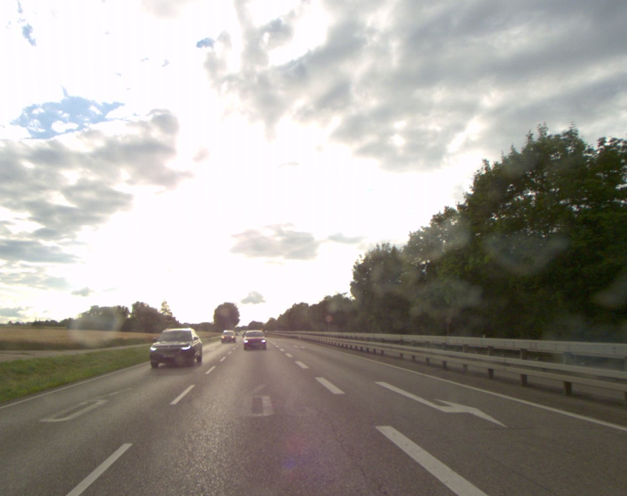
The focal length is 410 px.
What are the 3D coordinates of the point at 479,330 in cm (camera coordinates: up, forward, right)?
(-698, 3540, 1329)

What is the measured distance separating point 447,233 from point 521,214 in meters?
13.7

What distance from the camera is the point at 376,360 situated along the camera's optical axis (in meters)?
18.5

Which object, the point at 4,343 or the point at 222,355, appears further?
the point at 4,343

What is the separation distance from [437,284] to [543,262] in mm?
15594

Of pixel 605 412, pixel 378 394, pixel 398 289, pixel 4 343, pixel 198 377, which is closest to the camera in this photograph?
pixel 605 412

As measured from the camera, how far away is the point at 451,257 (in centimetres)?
3276

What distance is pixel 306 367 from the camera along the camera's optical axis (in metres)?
16.2

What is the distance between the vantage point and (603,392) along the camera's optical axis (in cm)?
727

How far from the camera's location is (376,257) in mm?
58696

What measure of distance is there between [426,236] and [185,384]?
34.2m

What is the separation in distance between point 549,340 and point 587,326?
400 centimetres

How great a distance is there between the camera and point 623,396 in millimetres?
6852

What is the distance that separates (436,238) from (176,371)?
106 ft

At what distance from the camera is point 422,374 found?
13.4 meters

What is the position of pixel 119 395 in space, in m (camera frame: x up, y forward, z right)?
(-3.74, 9.50, -5.00)

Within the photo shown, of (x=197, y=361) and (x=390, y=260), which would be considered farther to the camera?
(x=390, y=260)

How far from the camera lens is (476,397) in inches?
374

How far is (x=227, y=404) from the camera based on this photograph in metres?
8.29

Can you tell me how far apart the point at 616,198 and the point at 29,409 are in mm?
28671

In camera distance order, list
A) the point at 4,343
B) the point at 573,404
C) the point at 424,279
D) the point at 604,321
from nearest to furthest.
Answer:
1. the point at 573,404
2. the point at 604,321
3. the point at 4,343
4. the point at 424,279

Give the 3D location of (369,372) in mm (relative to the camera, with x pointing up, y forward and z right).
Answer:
(-4419, 14477, 1936)
